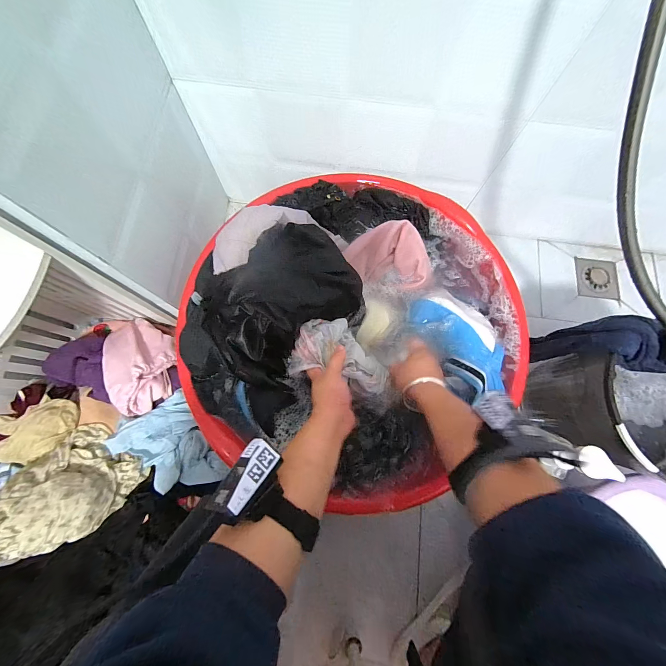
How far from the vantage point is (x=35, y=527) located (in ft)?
1.398

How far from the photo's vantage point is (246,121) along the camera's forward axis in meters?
0.559

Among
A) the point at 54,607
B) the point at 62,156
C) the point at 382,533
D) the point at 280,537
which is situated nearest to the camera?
the point at 280,537

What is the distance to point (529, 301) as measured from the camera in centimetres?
73.7

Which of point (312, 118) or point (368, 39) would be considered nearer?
point (368, 39)

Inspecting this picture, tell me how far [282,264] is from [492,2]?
16.21 inches

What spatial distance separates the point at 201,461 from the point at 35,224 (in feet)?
1.349

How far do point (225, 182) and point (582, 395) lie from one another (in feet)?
2.792

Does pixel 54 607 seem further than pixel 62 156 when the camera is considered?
Yes

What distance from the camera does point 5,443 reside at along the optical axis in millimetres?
496

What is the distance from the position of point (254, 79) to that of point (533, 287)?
74.9cm

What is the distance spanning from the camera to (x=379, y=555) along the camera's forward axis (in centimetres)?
60.5

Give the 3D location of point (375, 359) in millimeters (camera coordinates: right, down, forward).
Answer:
(70, 43, 475)

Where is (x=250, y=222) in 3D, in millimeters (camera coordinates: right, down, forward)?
(-130, -176, 466)

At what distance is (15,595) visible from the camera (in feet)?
1.302

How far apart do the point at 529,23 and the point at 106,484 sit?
91.1 centimetres

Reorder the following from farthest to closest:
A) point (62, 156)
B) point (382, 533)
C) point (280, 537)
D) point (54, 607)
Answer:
point (382, 533)
point (54, 607)
point (62, 156)
point (280, 537)

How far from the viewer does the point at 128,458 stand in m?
0.544

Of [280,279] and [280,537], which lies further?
[280,279]

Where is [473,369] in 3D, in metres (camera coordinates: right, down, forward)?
(0.224, 0.057, 0.466)

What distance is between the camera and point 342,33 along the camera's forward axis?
398 mm

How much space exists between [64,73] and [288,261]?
0.300 metres

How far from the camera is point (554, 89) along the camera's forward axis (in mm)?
435
